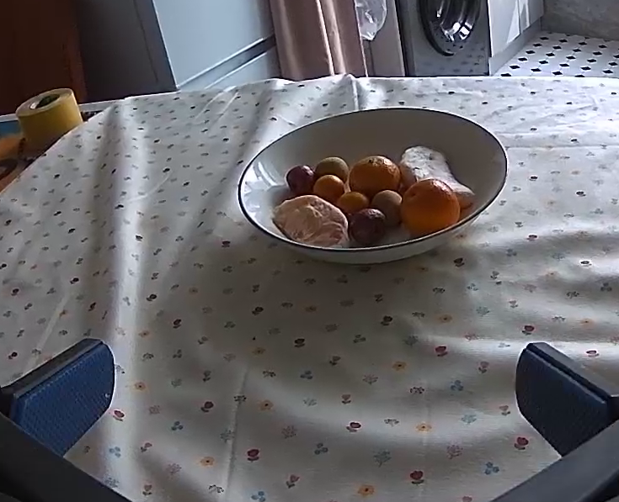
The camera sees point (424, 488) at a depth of 29 cm.
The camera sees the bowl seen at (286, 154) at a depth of 53 cm.
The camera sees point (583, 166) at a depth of 49 cm.
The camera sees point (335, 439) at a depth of 33 cm.
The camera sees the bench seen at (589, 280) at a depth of 38 cm.
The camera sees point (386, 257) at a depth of 41 cm.
